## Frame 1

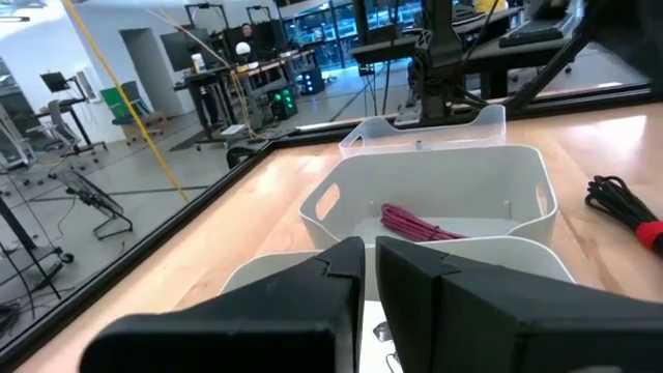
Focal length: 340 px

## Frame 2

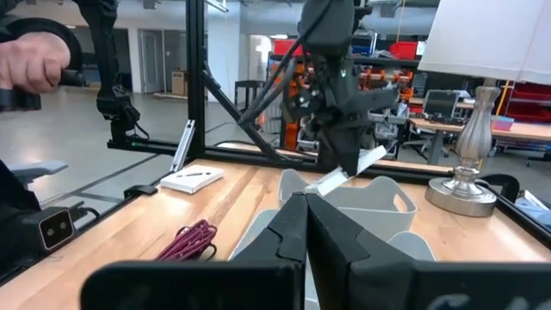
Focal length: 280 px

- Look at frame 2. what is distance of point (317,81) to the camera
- Approximately 35.9 centimeters.
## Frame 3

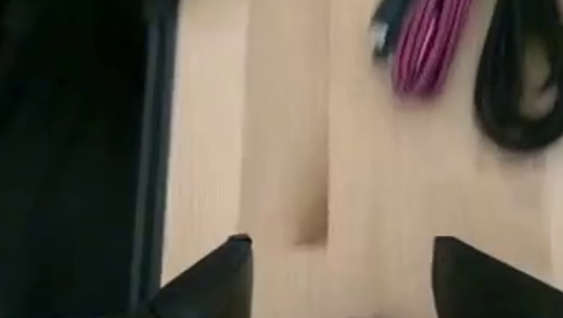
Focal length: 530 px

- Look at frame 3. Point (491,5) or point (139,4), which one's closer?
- point (491,5)
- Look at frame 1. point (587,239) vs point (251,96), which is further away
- It's point (251,96).
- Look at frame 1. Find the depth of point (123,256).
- It's 44.2 centimeters away.
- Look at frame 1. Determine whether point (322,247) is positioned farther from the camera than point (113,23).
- No.
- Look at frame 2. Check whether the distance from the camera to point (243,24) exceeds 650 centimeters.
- No.
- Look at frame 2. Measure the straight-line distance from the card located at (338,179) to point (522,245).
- About 33.4 centimeters.
